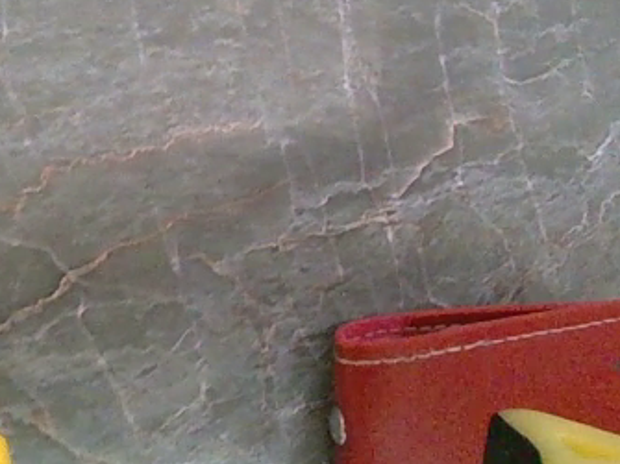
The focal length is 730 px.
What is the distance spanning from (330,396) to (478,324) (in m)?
0.030

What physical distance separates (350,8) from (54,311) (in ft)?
0.232

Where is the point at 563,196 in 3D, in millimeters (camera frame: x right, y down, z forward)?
(54, -8, 161)

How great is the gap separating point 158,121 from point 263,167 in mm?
20

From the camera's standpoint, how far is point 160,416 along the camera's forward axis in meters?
0.119

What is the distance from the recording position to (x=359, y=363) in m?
0.126

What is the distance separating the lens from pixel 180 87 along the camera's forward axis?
11.2cm

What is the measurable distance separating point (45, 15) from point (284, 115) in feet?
0.138

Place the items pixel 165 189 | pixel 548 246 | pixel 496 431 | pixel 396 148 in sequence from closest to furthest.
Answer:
pixel 496 431, pixel 165 189, pixel 396 148, pixel 548 246

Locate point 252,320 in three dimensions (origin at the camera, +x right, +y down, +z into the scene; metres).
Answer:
(-0.010, 0.015, 0.125)

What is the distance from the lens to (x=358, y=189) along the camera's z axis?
13.2cm

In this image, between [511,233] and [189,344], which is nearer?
[189,344]

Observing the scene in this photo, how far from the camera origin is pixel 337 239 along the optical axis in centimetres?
13.2

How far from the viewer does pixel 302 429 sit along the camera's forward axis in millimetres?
134

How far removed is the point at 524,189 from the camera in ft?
0.506

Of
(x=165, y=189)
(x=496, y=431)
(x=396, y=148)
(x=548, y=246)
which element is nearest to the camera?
(x=496, y=431)

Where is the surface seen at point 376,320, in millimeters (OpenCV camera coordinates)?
(12, 16, 137)

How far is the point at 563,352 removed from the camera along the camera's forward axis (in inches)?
5.47

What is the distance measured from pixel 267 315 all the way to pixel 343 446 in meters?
0.027

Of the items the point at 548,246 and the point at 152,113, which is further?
the point at 548,246

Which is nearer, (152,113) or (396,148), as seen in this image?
(152,113)

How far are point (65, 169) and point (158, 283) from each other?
0.024 meters

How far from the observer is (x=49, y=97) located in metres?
0.101
